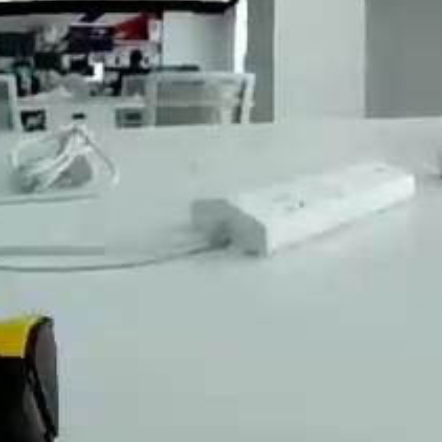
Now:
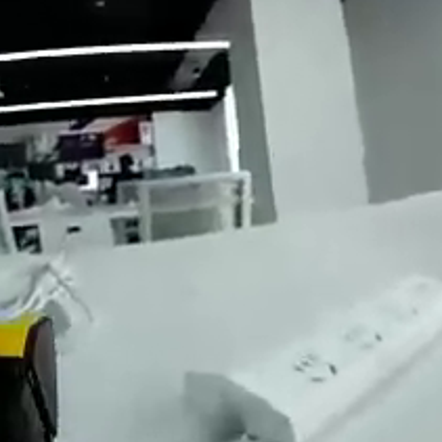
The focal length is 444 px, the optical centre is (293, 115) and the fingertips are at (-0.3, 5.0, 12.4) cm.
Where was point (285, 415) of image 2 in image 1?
[263, 227]
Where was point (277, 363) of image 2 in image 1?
[261, 194]
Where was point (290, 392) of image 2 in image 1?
[267, 214]
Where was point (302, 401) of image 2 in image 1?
[276, 221]
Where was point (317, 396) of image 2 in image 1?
[288, 221]
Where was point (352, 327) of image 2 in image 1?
[321, 183]
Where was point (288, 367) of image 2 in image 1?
[268, 198]
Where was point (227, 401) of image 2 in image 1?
[222, 219]
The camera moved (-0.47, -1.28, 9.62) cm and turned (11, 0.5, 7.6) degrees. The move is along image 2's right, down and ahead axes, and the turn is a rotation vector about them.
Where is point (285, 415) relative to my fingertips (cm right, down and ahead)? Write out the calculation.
In image 1: (263, 227)
Lens distortion: too large to triangulate
Estimated depth ≈ 17.6 cm
Right of the camera ≈ -0.3 cm
Down from the camera ≈ 14.3 cm
From the fingertips = (right, down, depth) - fingertips = (-0.3, 14.3, 17.6) - (-0.3, 5.0, 12.4) = (0.0, 9.3, 5.2) cm
If I closed now, would that point be between the fingertips? no
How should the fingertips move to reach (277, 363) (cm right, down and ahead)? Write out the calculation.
In image 1: (261, 194)
Lens distortion: too large to triangulate
Estimated depth ≈ 22.2 cm
Right of the camera ≈ -0.9 cm
Down from the camera ≈ 13.9 cm
From the fingertips = (right, down, depth) - fingertips = (-0.9, 13.9, 22.2) - (-0.3, 5.0, 12.4) = (-0.6, 8.9, 9.8) cm
If I closed now, would that point be between the fingertips? no
